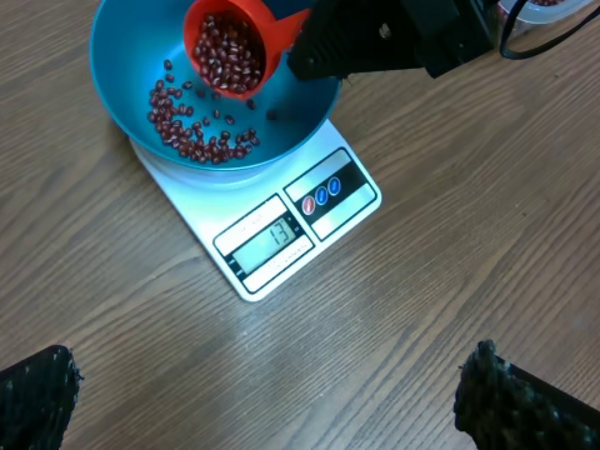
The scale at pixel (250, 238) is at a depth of 12.8 in.
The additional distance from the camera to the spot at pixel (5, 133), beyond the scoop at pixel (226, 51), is 2.8 in.
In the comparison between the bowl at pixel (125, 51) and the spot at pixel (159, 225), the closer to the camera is the bowl at pixel (125, 51).
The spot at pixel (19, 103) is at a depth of 13.0 in.
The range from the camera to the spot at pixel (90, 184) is 12.9 in.
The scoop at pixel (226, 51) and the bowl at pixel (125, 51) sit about 3.4 in from each other.
